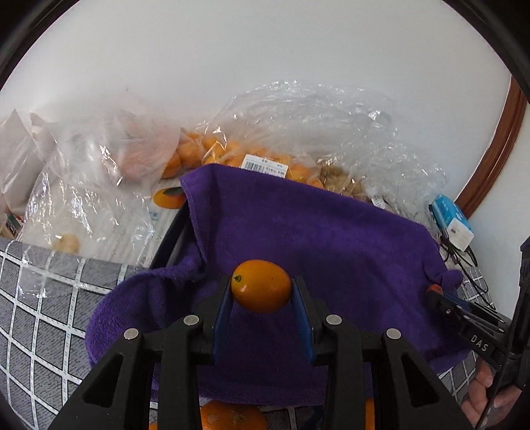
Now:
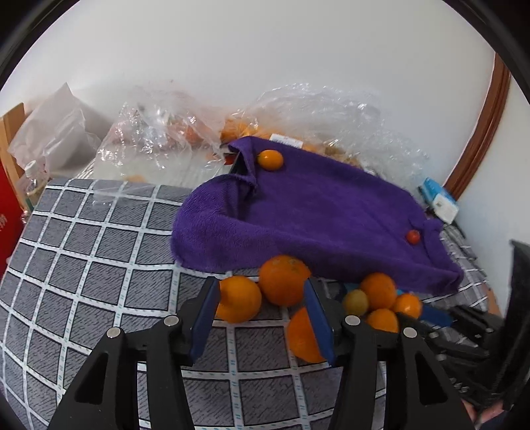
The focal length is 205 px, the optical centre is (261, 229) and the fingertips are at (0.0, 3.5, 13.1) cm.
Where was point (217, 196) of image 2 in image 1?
[126, 315]
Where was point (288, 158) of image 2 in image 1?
[266, 195]
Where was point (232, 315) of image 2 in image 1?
out of view
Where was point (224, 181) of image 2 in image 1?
[141, 282]
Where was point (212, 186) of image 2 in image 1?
[120, 297]
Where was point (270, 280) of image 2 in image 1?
out of view
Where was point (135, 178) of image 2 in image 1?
[68, 241]
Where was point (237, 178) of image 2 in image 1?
[161, 277]
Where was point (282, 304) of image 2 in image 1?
out of view
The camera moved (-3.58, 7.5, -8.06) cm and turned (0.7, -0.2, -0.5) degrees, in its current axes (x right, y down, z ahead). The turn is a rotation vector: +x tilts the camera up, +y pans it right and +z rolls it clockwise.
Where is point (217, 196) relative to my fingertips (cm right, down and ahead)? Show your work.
In image 1: (126, 315)
Lens distortion: too large to triangulate
Depth by eye ≈ 16.5 cm
Right of the camera ≈ -3.6 cm
Down from the camera ≈ -2.8 cm
From the fingertips = (right, down, depth) − fingertips = (-3.6, -2.8, 16.5) − (0.0, 3.5, 13.1) = (-3.6, -6.3, 3.4) cm
Between the fingers? no
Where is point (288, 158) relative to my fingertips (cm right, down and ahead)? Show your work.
In image 1: (266, 195)
Lens distortion: too large to triangulate
Depth by eye ≈ 30.3 cm
Right of the camera ≈ 4.2 cm
Down from the camera ≈ -11.1 cm
From the fingertips = (right, down, depth) − fingertips = (4.2, -11.1, 30.3) − (0.0, 3.5, 13.1) = (4.2, -14.6, 17.2) cm
Between the fingers? no
